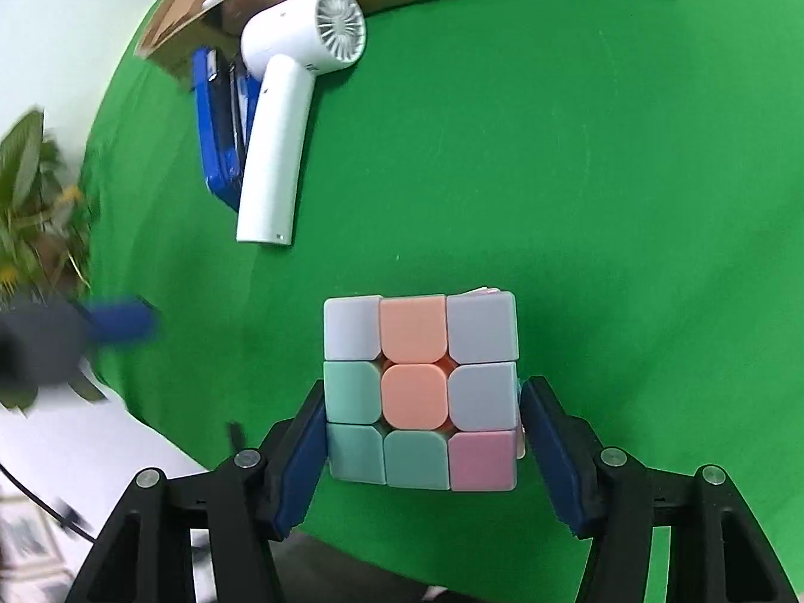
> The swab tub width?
The camera can't see the swab tub from here.
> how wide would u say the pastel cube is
0.7 inches.
